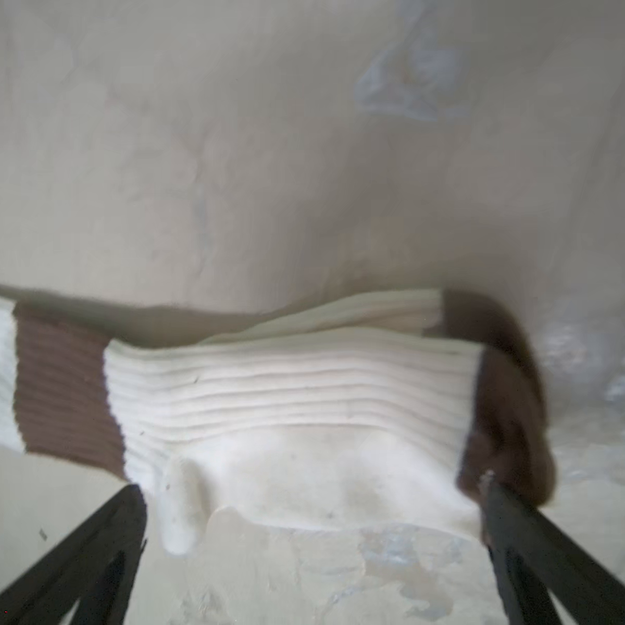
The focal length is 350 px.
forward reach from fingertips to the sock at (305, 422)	0.037 metres
